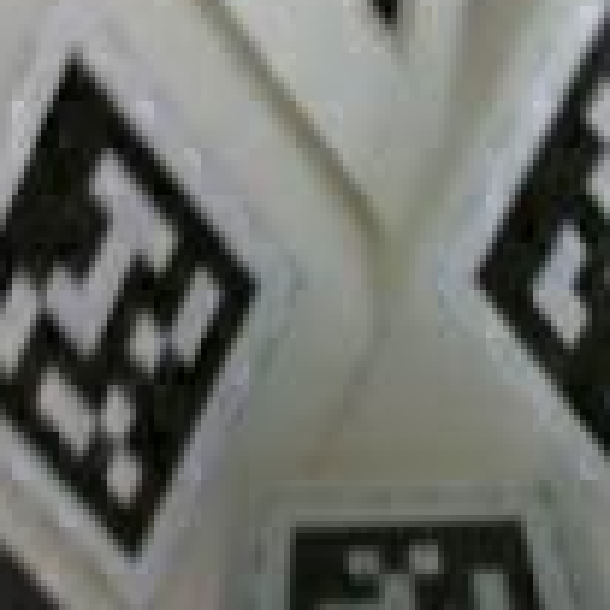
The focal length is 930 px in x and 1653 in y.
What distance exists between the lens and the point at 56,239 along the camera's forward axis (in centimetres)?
10.7

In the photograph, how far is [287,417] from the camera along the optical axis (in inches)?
4.33

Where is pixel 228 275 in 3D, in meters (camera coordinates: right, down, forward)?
(-0.009, -0.002, 0.107)

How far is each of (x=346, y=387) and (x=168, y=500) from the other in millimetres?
23

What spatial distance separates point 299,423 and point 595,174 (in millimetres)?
37

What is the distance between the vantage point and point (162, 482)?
11.2cm

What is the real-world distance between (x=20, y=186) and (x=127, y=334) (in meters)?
0.015

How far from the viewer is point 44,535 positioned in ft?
0.373

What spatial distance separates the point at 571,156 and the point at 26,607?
0.146 metres

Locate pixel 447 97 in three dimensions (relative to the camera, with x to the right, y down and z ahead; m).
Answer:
(0.017, -0.014, 0.108)

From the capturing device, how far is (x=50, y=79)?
103mm

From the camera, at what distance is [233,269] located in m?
0.107

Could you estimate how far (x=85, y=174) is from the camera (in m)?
0.105

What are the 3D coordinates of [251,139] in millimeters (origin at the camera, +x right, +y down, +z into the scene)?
(-6, -11, 105)

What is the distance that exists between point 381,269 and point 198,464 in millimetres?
25

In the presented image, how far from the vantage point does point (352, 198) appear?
0.359 feet

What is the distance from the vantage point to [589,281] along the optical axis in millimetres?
105

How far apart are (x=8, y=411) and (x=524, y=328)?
0.060 meters
